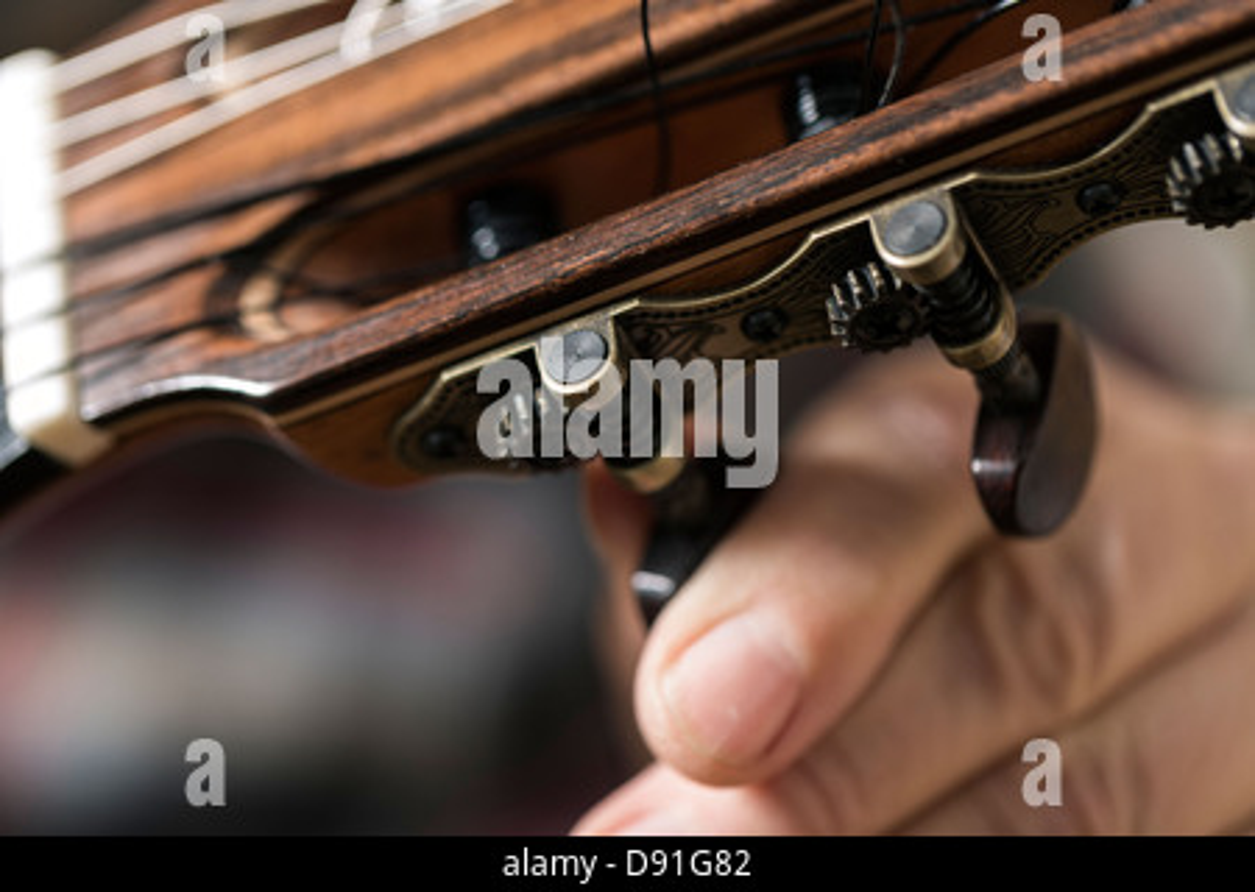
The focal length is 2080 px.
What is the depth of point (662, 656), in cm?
24.8
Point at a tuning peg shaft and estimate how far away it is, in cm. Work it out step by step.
Position in the image: (1002, 369)
Endpoints: (918, 199), (1069, 514)
Apparent span = √((1069 − 918)² + (514 − 199)²) = 349 px
Actual span ≈ 3.6 cm
Distance = focal length × actual span / apparent span = 2080 × 3.6 / 349 = 21.5 cm
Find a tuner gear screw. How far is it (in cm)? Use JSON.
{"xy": [877, 310], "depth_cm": 19.1}
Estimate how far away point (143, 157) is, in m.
0.27
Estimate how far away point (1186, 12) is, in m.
0.18
